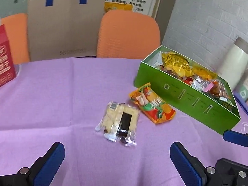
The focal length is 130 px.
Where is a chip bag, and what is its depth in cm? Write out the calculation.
Pixel: (151, 105)
Edge pixels: (137, 89), (168, 121)
Size in the image = sqrt((168 - 137)^2 + (121 - 89)^2) = 45 px
Physical size ≈ 9.1 cm
Depth = focal length * physical size / size in the image = 130 * 9.1 / 45 = 26.3 cm
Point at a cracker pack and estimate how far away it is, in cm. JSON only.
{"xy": [119, 124], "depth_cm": 20.9}
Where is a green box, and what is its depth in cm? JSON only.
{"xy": [186, 101], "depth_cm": 25.9}
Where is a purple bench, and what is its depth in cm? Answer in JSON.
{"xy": [53, 105], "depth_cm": 22.9}
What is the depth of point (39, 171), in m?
0.064
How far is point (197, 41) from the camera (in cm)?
66.7
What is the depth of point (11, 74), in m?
0.250
